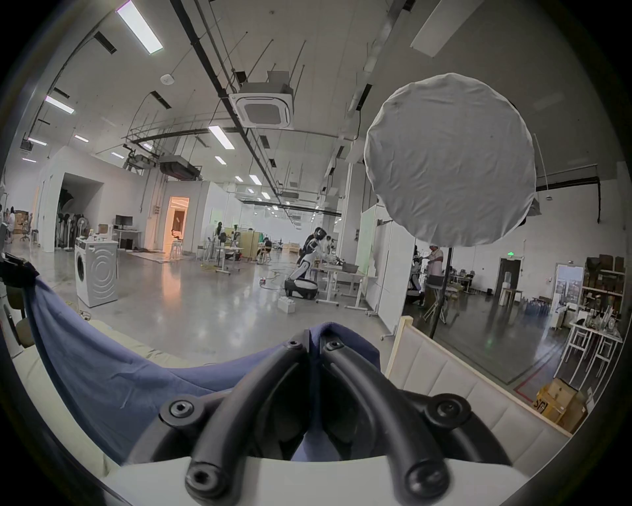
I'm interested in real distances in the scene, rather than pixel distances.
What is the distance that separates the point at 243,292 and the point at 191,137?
19.849 feet

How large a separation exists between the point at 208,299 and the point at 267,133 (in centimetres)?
576.0

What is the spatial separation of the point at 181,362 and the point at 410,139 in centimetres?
150.4

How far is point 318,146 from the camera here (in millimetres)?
5949

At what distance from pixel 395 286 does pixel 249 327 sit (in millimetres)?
2151

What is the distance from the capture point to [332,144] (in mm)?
5722

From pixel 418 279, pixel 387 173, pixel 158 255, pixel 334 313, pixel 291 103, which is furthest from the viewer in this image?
pixel 158 255

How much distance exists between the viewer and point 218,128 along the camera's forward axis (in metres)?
3.083

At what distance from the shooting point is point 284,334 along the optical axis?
2.192 metres

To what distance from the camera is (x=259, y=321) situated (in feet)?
8.068

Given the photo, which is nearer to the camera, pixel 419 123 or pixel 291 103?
pixel 419 123

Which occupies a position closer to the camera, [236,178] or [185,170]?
[185,170]

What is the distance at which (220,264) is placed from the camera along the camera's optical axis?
5491 millimetres

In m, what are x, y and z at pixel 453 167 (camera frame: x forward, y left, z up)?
(0.583, -0.564, 0.355)

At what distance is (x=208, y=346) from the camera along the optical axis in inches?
61.54

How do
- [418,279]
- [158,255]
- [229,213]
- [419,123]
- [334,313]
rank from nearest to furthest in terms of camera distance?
[419,123], [334,313], [418,279], [158,255], [229,213]

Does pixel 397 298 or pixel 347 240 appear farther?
pixel 347 240

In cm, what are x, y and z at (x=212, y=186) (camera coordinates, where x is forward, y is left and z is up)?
(605.4, 390.4, 252.1)

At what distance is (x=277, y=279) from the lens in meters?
5.110

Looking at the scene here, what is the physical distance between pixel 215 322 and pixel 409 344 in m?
2.313

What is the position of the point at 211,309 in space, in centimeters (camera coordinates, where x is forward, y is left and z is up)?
(249.2, 160.2, -85.2)

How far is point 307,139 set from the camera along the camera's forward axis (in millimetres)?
5728

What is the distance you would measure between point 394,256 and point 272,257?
4.984m
